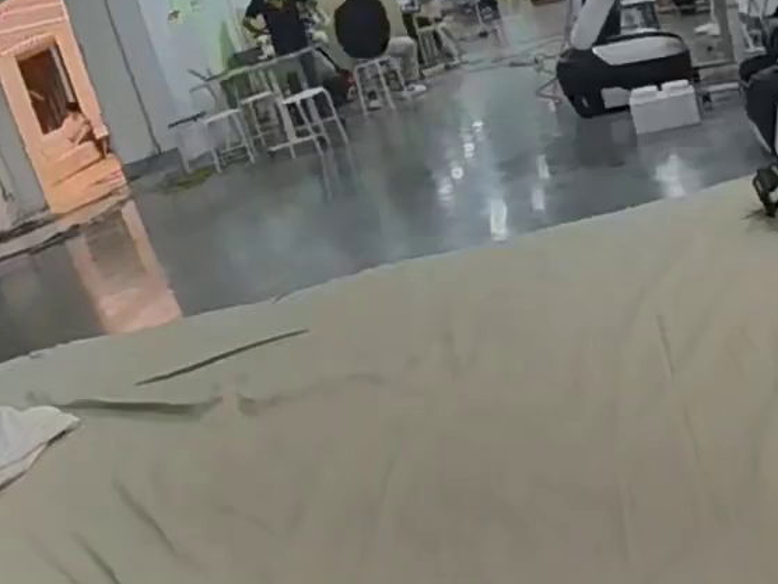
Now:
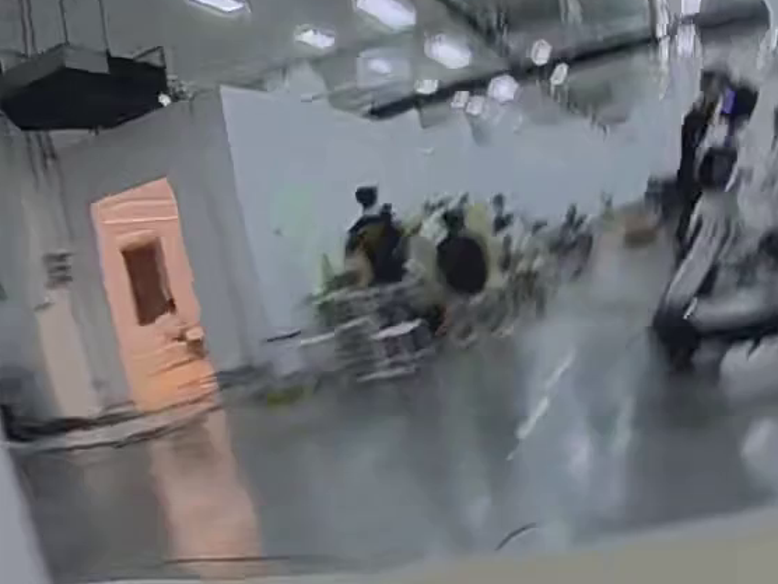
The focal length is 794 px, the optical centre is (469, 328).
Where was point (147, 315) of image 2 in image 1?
[50, 121]
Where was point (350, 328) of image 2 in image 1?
[255, 101]
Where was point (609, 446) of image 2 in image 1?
[522, 189]
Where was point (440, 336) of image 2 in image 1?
[347, 101]
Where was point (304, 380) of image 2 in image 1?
[213, 159]
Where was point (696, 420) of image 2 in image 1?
[607, 159]
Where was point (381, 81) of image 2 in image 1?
out of view
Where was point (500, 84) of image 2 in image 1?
out of view
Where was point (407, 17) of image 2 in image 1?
out of view
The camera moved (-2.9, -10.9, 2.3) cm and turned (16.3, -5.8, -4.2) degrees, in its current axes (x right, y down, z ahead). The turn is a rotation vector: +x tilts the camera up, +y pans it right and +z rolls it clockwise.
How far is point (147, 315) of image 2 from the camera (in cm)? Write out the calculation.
In image 1: (50, 121)
Lens distortion: too large to triangulate
Estimated depth ≈ 758.2 cm
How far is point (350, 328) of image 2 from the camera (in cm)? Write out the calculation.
In image 1: (255, 101)
Lens distortion: too large to triangulate
Estimated depth ≈ 690.1 cm
